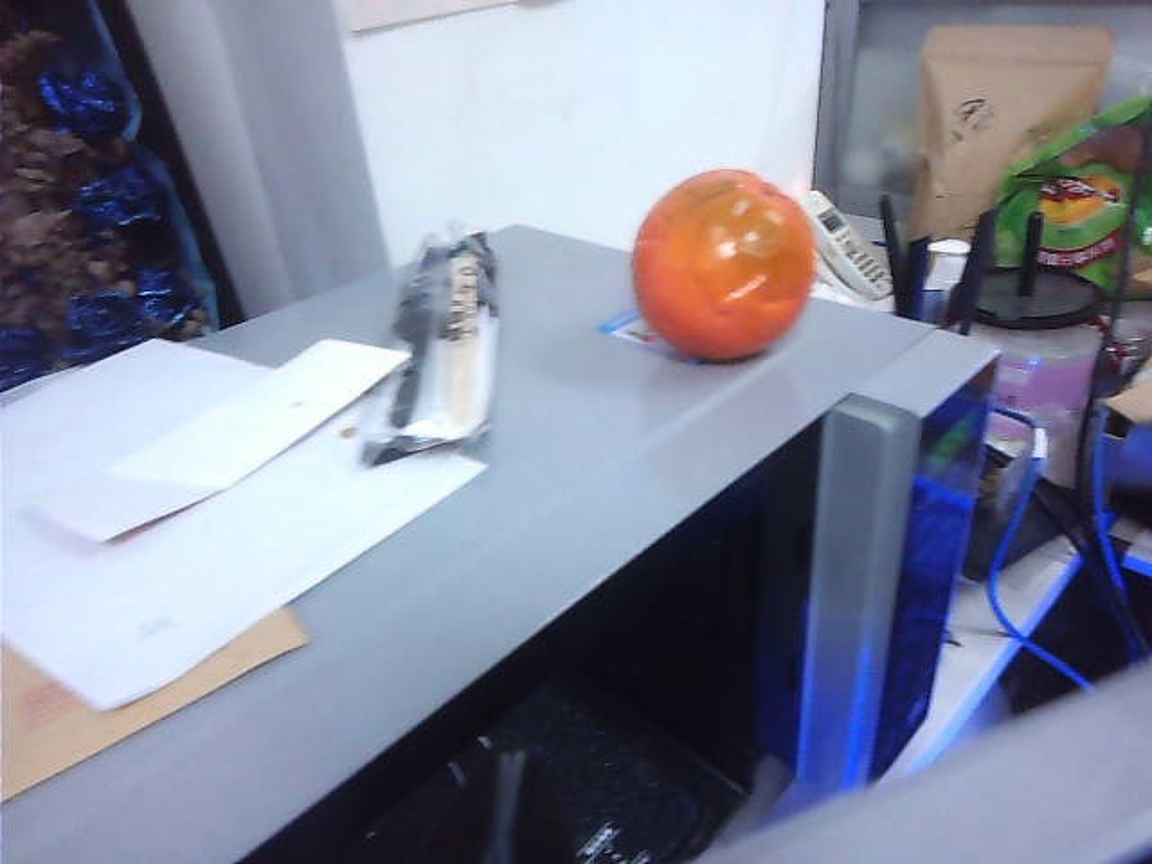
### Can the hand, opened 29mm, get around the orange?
No.

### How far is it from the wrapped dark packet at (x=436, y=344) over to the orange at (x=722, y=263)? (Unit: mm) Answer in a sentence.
The segment joining the wrapped dark packet and the orange has a length of 135mm.

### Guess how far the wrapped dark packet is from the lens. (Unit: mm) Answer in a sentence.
The wrapped dark packet is at a depth of 368mm.

